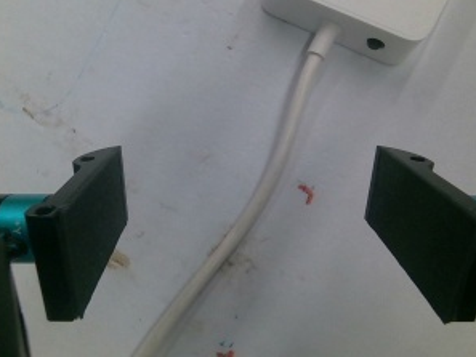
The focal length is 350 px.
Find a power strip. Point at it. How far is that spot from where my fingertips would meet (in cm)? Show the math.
Where the fingertips would meet: at (246, 188), depth ≈ 11.4 cm
Power strip: at (385, 7), depth ≈ 16.2 cm
Ahead = object depth - fingertip depth = 16.2 - 11.4 = 4.8 cm
Right of the fingertips ≈ 7.0 cm
Down from the fingertips ≈ -8.2 cm
Total distance = √(ahead² + right² + down²) = √(4.8² + 7.0² + (-8.2)²) = 11.8 cm
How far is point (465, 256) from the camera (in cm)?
7.2
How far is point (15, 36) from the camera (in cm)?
22.0
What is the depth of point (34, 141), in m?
0.21
